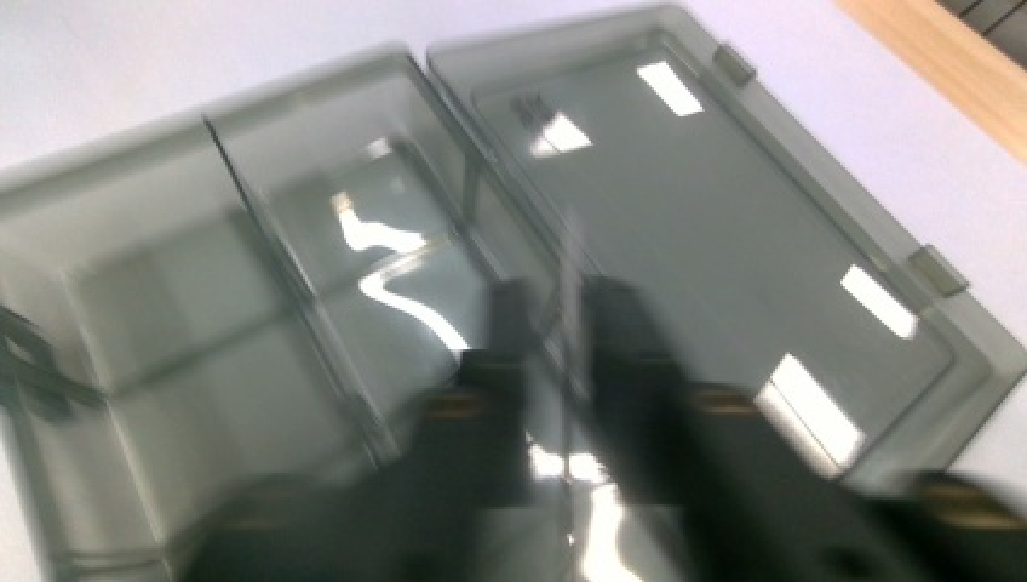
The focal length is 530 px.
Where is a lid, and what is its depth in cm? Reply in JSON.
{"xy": [715, 207], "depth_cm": 20.7}
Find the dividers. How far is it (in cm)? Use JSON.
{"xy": [277, 280], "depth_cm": 17.5}
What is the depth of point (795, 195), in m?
0.21
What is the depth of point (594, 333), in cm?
8.4
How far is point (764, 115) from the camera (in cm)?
22.5
